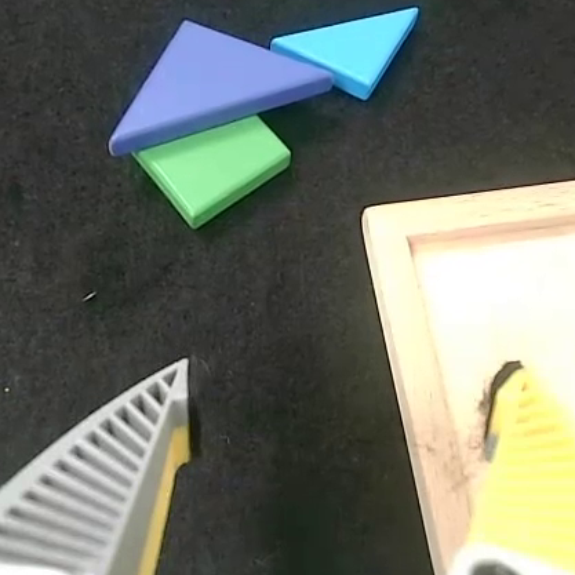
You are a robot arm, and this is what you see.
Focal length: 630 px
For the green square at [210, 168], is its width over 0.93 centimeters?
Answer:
Yes
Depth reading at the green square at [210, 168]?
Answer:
~17.4 centimeters
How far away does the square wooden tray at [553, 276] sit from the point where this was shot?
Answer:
~17.0 centimeters
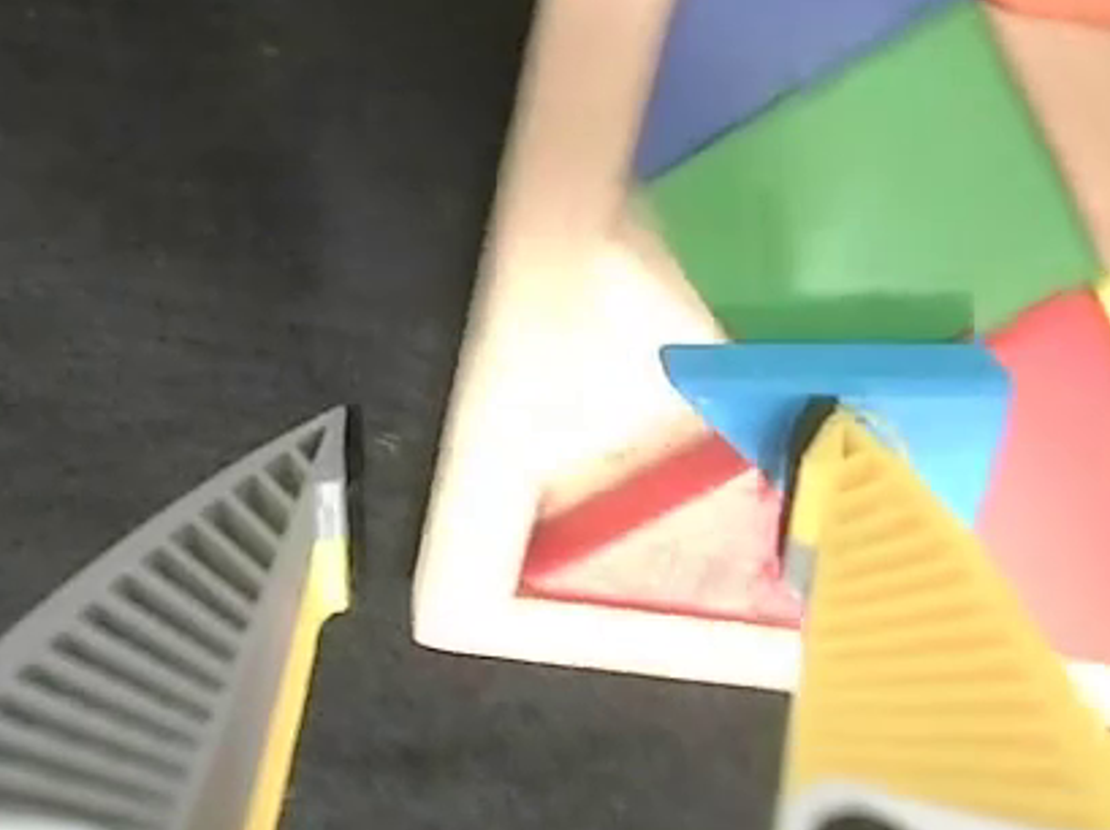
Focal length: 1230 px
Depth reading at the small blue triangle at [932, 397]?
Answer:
~12.8 centimeters
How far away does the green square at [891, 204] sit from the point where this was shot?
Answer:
~12.5 centimeters
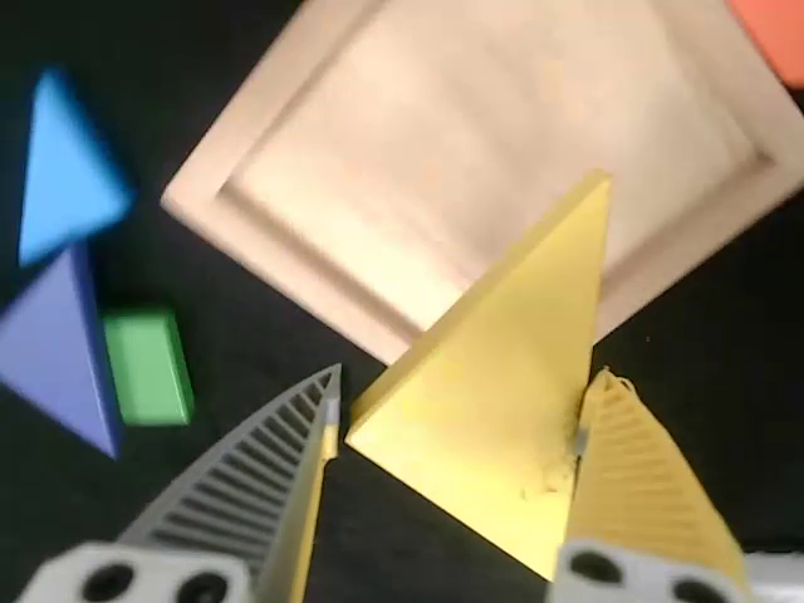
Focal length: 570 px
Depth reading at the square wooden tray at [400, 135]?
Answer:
~14.2 centimeters
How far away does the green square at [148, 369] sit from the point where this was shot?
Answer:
~16.6 centimeters
